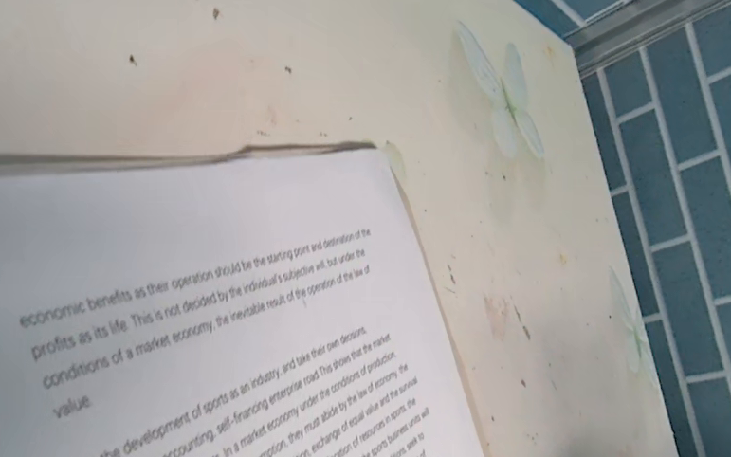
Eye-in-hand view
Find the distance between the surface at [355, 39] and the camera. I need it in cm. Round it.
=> 30 centimetres
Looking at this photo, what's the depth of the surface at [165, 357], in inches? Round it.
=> 6 inches
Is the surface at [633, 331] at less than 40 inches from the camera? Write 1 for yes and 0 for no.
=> 1
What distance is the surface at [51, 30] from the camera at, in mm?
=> 171 millimetres
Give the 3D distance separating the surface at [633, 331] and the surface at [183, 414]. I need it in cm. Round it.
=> 49 centimetres
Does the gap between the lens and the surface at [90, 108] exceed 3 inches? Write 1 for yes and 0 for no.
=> 1
